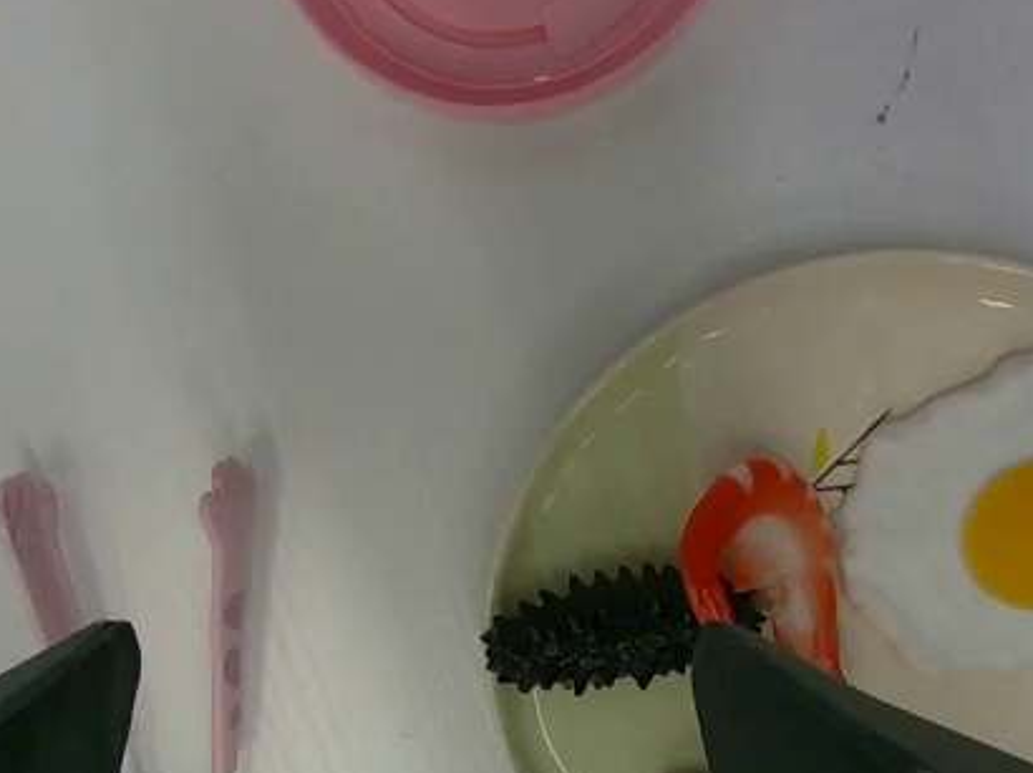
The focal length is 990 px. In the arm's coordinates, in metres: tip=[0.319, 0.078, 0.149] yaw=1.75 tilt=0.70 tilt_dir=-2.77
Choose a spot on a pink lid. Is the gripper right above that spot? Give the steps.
Pink lid: pixel (482, 6)
Going straight down, the gripper lands at: (496, 499)
Offset right in the image ≈ -0.004 m
Offset up in the image ≈ 0.131 m
Image right, in the arm's axes = (cos(yaw), sin(yaw)) = (cos(1.75), sin(1.75)) = (-0.178, 0.984)
Image up, in the arm's axes = (-sin(yaw), cos(yaw)) = (-0.984, -0.178)
Move = offset right · image right + offset up · image up = -0.004 · (-0.178, 0.984) + 0.131 · (-0.984, -0.178) = (-0.128, -0.027) m
Goal = tip + move = (0.319, 0.078) + (-0.128, -0.027) = (0.191, 0.051) m
Length of the move = √((-0.128)² + (-0.027)²) = 0.131 m
Lined up (within 0.02 m)? 0.131 ≥ 0.02, so no
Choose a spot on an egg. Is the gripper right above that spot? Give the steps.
Egg: pixel (1026, 519)
Going straight down, the gripper lands at: (496, 499)
Offset right in the image ≈ 0.142 m
Offset up in the image ≈ -0.003 m
Image right, in the arm's axes = (cos(yaw), sin(yaw)) = (cos(1.75), sin(1.75)) = (-0.178, 0.984)
Image up, in the arm's axes = (-sin(yaw), cos(yaw)) = (-0.984, -0.178)
Move = offset right · image right + offset up · image up = 0.142 · (-0.178, 0.984) + (-0.003) · (-0.984, -0.178) = (-0.022, 0.140) m
Goal = tip + move = (0.319, 0.078) + (-0.022, 0.140) = (0.297, 0.218) m
Length of the move = √((-0.022)² + 0.140²) = 0.142 m
Lined up (within 0.02 m)? 0.142 ≥ 0.02, so no
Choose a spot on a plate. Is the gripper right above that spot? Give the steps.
Plate: pixel (784, 363)
Going straight down, the gripper lands at: (496, 499)
Offset right in the image ≈ 0.077 m
Offset up in the image ≈ 0.038 m
Image right, in the arm's axes = (cos(yaw), sin(yaw)) = (cos(1.75), sin(1.75)) = (-0.178, 0.984)
Image up, in the arm's axes = (-sin(yaw), cos(yaw)) = (-0.984, -0.178)
Move = offset right · image right + offset up · image up = 0.077 · (-0.178, 0.984) + 0.038 · (-0.984, -0.178) = (-0.051, 0.069) m
Goal = tip + move = (0.319, 0.078) + (-0.051, 0.069) = (0.268, 0.147) m
Length of the move = √((-0.051)² + 0.069²) = 0.086 m
Lined up (within 0.02 m)? 0.086 ≥ 0.02, so no
